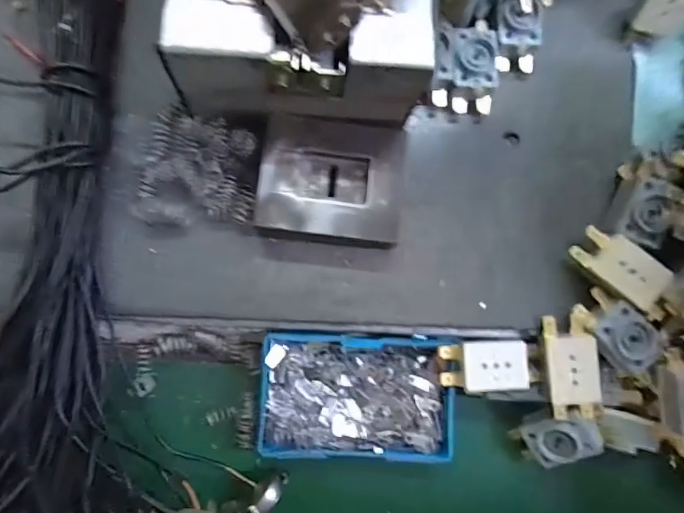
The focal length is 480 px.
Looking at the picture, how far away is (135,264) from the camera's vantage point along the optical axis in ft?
0.895

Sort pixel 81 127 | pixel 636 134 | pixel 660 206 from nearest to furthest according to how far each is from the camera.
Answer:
1. pixel 81 127
2. pixel 660 206
3. pixel 636 134

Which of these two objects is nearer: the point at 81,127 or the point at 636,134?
the point at 81,127

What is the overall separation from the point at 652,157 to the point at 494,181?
9.1cm

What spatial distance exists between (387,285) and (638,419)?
6.74 inches

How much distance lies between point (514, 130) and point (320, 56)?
14.5 centimetres

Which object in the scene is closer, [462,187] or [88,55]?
[88,55]

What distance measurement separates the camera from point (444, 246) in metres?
0.295

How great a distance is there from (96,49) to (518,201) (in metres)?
0.264

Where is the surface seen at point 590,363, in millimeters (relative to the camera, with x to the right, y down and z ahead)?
(140, 61, 278)

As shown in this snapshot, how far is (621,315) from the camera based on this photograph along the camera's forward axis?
0.917ft

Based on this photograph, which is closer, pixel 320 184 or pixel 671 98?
pixel 320 184

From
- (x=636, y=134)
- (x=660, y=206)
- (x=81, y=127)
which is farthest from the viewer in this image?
(x=636, y=134)

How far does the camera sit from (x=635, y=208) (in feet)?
0.934

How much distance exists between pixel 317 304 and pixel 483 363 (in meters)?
0.103

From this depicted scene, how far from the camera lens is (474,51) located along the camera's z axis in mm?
292

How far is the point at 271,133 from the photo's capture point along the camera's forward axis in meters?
0.266

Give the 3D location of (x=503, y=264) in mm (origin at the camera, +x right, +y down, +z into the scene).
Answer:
(98, 5, 296)

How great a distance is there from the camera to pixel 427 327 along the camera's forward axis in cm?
29.0

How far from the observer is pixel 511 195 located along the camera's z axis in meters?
0.305

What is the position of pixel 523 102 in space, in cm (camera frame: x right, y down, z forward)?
(11.5, -9.8, 31.0)

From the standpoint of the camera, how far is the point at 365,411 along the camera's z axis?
0.297 metres

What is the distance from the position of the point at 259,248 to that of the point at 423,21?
0.147 meters
